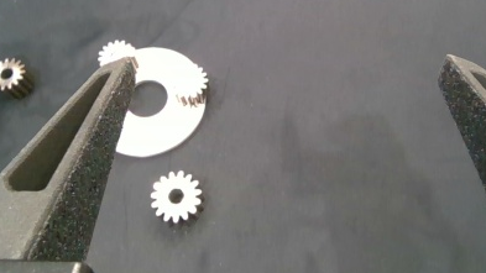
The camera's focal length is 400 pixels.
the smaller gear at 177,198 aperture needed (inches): 2.0
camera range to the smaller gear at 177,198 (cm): 42.8
